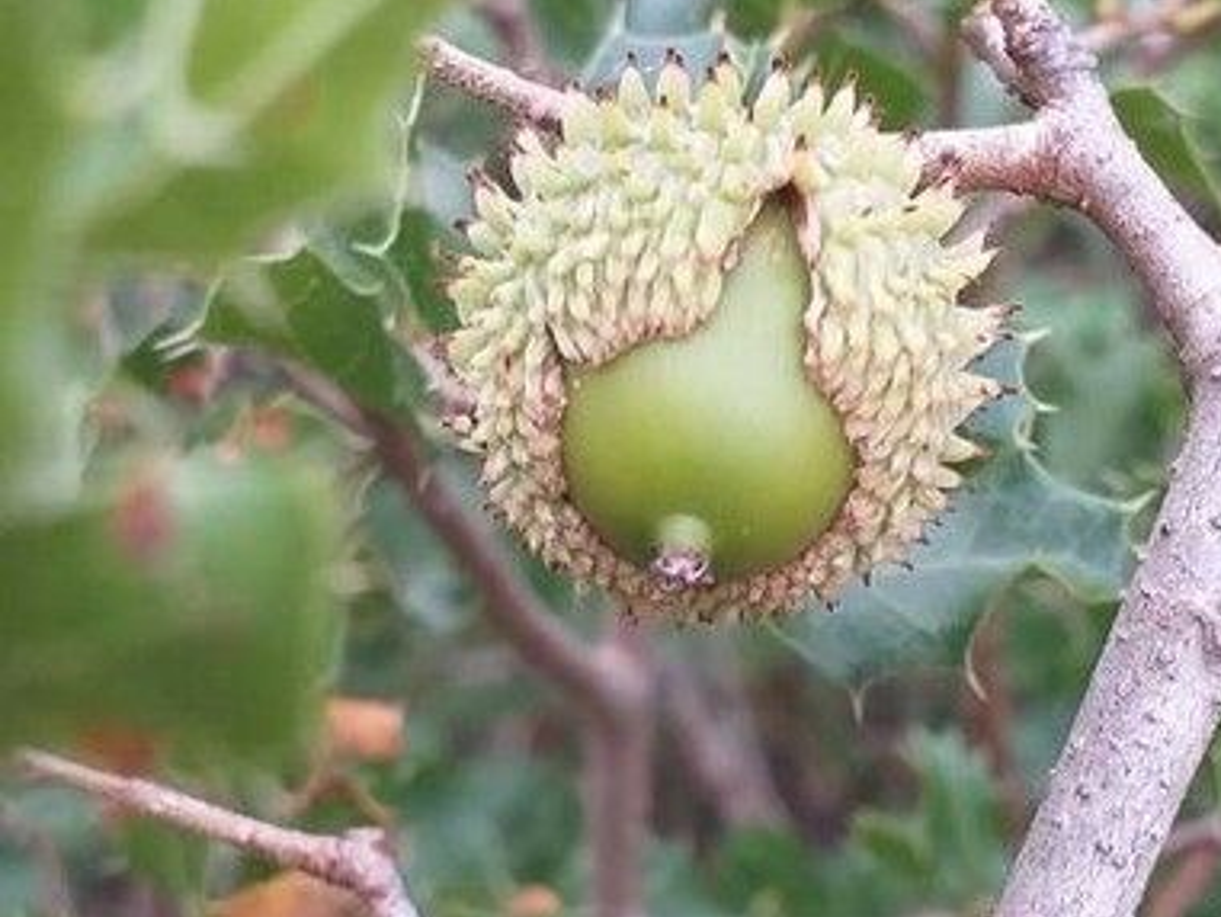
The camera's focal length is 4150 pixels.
Quick one: is the spiny acorn cup at (719, 344) under 11 mm wide? (Y/N) Answer: N
